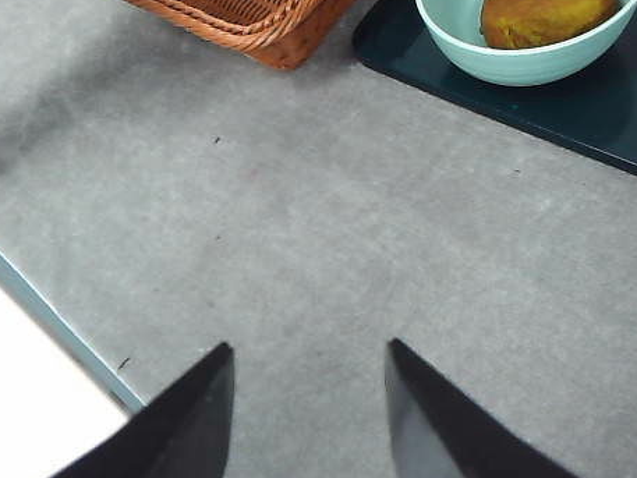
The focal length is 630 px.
Input: I'd like to know the distance between the surface at (495, 361) and the surface at (81, 237). (in cm) Reply in plain English.
Output: The surface at (81, 237) lies at a distance from the surface at (495, 361) of about 27.7 cm.
Input: What's the distance to the surface at (533, 48) from the camera position (cm)? Reply in plain English.
Output: The range from the camera to the surface at (533, 48) is 34.0 cm.
Input: camera to the surface at (35, 14) longer than camera to the surface at (81, 237)?
Output: Yes
Input: How far away does the surface at (364, 135) sit from the point where this was shot (cm)? Reply in plain English.
Output: Seen from the camera, the surface at (364, 135) lies at a depth of 39.2 cm.
